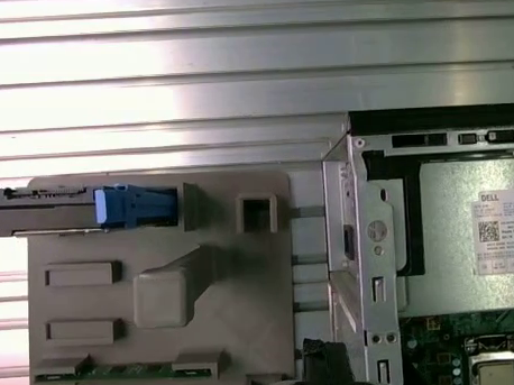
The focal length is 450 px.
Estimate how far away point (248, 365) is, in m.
0.365
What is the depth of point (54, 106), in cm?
37.5
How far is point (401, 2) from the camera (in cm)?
38.6
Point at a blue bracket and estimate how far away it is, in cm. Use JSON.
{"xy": [125, 207], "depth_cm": 22.8}
